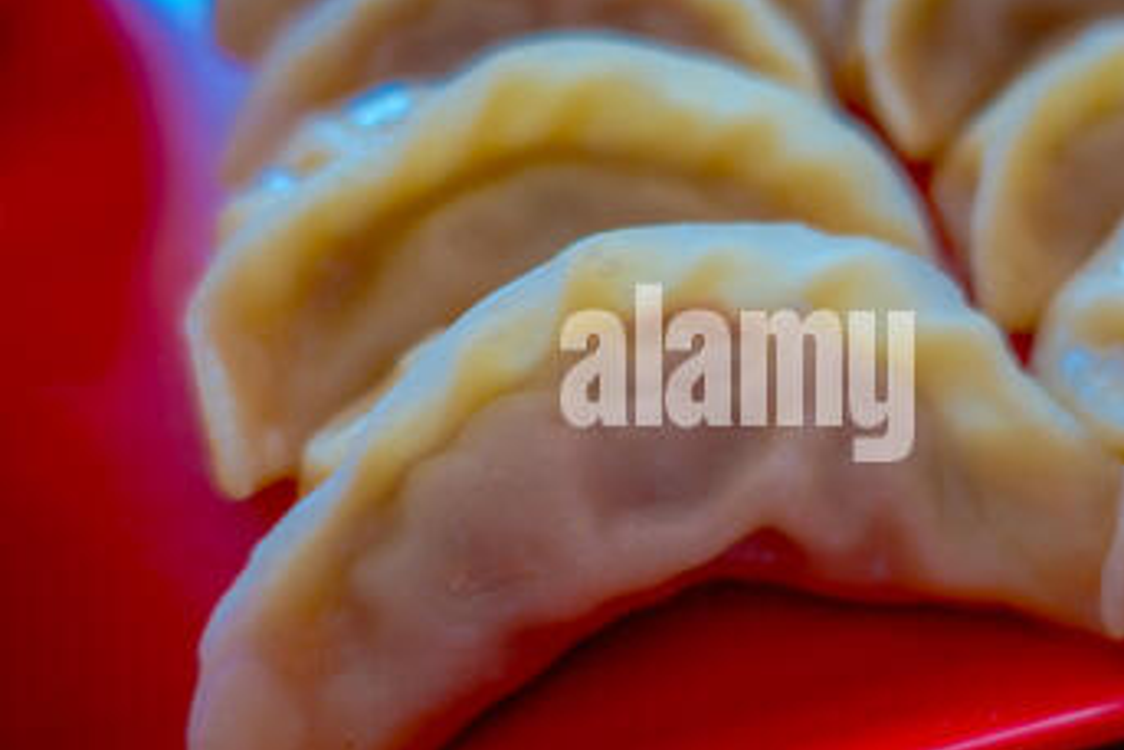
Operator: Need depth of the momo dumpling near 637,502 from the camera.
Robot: 20.7 cm
